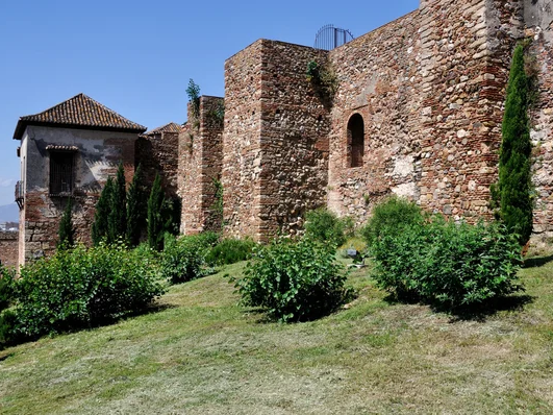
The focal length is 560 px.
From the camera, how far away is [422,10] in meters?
9.57

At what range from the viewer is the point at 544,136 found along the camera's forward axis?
8.79m

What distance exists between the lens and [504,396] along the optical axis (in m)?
4.27

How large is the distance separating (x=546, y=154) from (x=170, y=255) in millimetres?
8826

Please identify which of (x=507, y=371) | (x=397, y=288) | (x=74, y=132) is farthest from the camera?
(x=74, y=132)

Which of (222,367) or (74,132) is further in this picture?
(74,132)

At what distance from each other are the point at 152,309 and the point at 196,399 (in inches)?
219

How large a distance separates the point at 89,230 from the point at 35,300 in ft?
51.9

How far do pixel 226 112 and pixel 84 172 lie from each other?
9.42 meters

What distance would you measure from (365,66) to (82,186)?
14.7m

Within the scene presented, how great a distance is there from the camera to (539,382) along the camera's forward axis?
4.43 metres

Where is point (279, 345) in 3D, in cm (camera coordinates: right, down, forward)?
(4, 161, 653)

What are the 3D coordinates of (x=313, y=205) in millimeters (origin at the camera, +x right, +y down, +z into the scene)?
(1136, -47, 16890)

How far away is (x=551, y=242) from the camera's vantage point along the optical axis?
8845 millimetres

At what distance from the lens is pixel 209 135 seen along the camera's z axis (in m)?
20.8

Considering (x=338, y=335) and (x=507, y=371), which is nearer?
(x=507, y=371)

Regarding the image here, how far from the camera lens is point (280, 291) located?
7941mm

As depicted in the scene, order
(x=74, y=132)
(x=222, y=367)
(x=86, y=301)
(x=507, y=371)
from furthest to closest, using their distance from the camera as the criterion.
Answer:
1. (x=74, y=132)
2. (x=86, y=301)
3. (x=222, y=367)
4. (x=507, y=371)

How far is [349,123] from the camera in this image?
16218 mm

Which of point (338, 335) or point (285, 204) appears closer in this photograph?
point (338, 335)

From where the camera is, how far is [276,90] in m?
16.3

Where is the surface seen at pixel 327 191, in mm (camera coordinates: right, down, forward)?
(1559, -493, 17024)

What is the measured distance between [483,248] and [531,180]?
3185 millimetres
